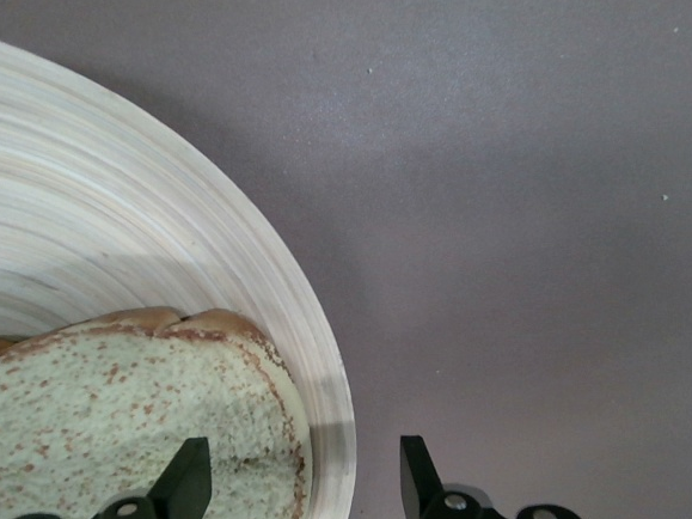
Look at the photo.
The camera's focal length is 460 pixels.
If you read the photo like a line of English text, does the plate at x=89, y=213 come before or after the middle?
Before
If arms enter from the left and right edges of the photo and the nearer arm always does the grasp, should the left arm take the plate at x=89, y=213?
Yes
